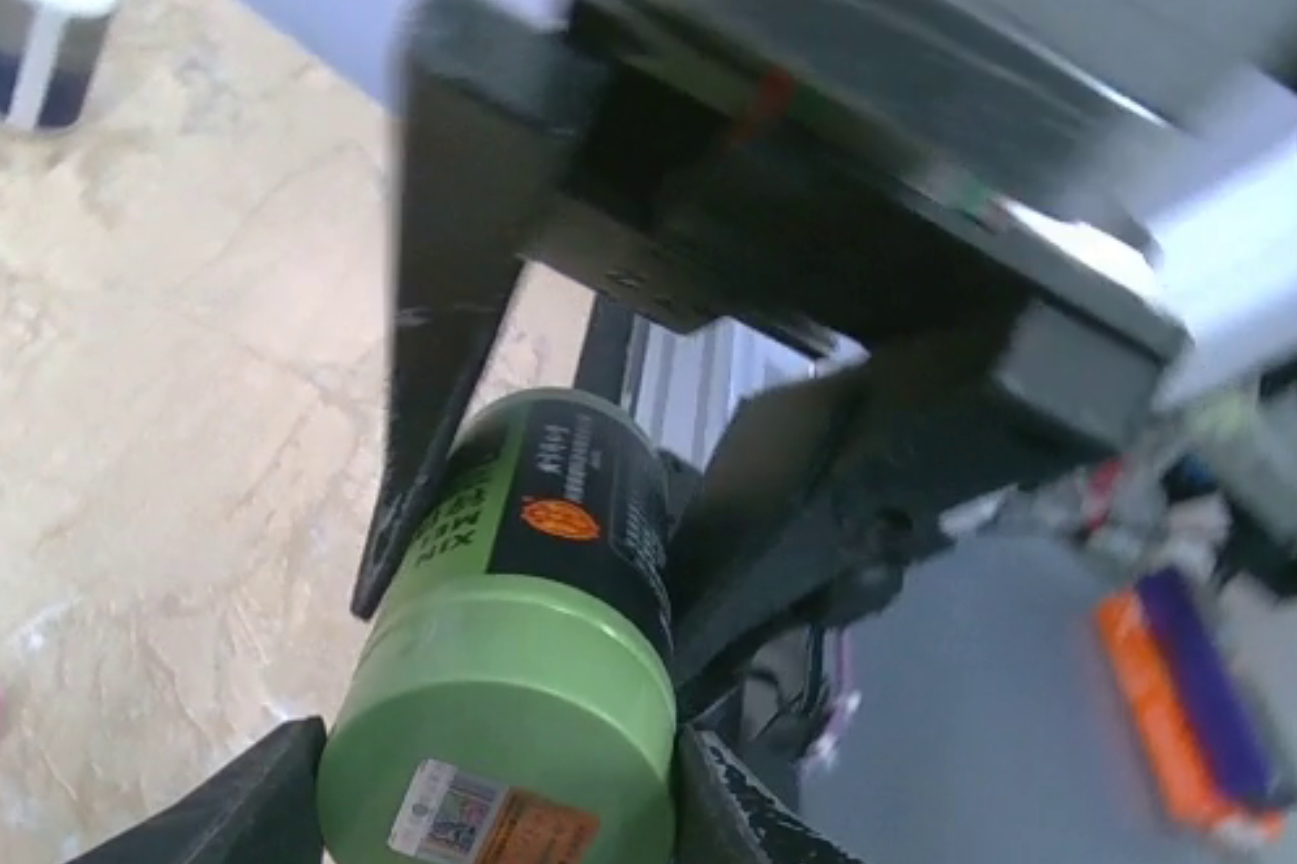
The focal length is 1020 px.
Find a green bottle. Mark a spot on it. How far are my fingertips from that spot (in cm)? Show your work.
Where the fingertips would meet: at (497, 753), depth ≈ 14.8 cm
Green bottle: at (494, 773), depth ≈ 13.0 cm
Forward = object depth - fingertip depth = 13.0 - 14.8 = -1.8 cm
Right of the fingertips ≈ 0.1 cm
Down from the fingertips ≈ 0.0 cm
Total distance = sqrt(forward^2 + right^2 + down^2) = sqrt((-1.8)^2 + 0.1^2 + 0.0^2) = 1.8 cm
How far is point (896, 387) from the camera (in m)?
0.142
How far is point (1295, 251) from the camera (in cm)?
31.4
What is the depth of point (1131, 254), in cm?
12.7
